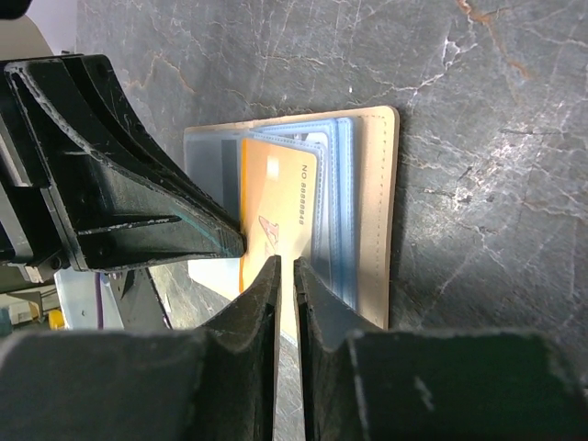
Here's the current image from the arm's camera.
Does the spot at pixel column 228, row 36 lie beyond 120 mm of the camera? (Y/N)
Y
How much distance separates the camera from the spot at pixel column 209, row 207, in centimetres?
about 18.7 cm
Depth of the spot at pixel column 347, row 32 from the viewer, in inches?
about 5.3 in
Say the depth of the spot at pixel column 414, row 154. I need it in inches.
about 4.7 in
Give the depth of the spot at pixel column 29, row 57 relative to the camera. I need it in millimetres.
about 163 mm
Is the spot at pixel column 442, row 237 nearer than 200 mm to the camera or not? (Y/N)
Y
